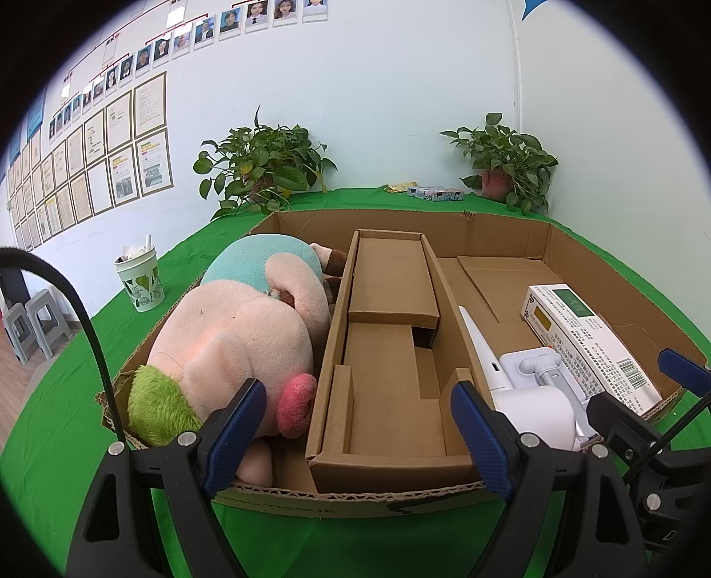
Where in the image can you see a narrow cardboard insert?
(392, 338)

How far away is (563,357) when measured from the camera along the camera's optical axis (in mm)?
175

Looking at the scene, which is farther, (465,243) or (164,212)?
(164,212)

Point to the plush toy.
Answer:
[230,350]

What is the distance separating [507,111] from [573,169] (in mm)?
405

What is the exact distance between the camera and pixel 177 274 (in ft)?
1.26

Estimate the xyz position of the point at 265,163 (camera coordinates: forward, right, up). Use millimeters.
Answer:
(714, -280, 442)

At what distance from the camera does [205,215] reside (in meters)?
1.04

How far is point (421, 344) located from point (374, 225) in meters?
0.19

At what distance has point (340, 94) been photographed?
796 mm

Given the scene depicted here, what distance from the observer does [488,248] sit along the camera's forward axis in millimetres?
358

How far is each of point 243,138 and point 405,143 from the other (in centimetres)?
60.6

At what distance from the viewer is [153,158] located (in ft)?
2.85

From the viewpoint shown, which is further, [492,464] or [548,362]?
[548,362]

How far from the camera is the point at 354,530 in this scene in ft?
0.37

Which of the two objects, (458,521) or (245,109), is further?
(245,109)

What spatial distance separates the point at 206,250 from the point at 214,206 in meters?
0.72

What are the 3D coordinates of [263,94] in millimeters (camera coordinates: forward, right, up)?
(776, -365, 841)

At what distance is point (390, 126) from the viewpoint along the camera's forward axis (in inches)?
34.23
